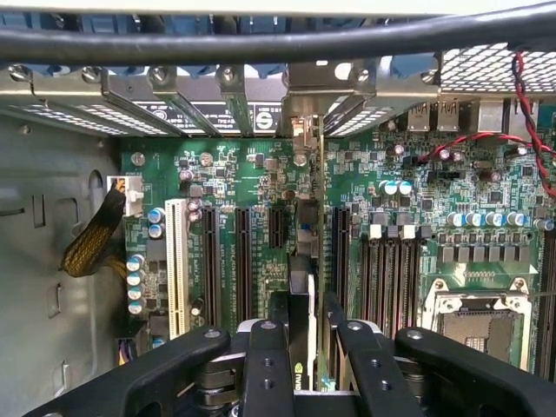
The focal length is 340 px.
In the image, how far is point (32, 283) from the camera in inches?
5.56

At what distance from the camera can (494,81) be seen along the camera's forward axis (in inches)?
6.11

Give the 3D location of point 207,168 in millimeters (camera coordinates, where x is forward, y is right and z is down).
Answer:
(212, -44, -27)

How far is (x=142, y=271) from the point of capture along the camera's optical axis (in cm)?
21.4

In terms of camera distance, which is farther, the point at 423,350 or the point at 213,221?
the point at 213,221

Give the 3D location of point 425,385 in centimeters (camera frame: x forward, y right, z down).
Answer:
(9.7, 4.2, 4.9)

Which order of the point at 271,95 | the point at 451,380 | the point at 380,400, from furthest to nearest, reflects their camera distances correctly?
the point at 271,95, the point at 451,380, the point at 380,400

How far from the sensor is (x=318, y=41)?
70 millimetres

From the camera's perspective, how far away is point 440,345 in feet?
0.320

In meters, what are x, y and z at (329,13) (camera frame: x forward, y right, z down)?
(0.062, 0.010, -0.037)

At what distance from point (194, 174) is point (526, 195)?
0.216 metres

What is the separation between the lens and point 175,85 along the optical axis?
0.103 meters

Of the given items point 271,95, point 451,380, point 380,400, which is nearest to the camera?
point 380,400

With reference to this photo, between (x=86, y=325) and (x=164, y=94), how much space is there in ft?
0.468

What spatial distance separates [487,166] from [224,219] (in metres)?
0.172

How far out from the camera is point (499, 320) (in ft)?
0.747

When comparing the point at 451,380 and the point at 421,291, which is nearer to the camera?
the point at 451,380

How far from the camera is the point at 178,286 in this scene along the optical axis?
208 millimetres

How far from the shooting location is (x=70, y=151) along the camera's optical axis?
16.8 cm

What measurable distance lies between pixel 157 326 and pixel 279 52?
0.633 feet

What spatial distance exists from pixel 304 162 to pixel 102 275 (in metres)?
0.137
